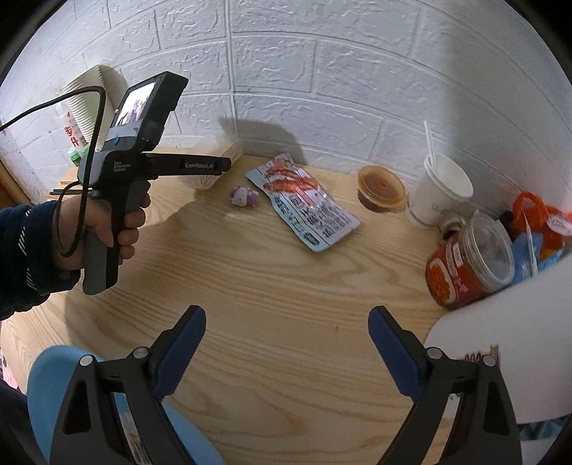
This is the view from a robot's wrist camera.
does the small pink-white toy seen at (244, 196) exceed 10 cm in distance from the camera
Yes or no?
yes
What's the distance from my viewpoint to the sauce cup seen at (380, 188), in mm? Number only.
264
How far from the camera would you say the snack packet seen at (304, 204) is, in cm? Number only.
26.9
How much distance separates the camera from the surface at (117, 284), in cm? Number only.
21.2
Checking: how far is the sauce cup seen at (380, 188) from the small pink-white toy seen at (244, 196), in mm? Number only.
176
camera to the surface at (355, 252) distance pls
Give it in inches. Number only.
9.8
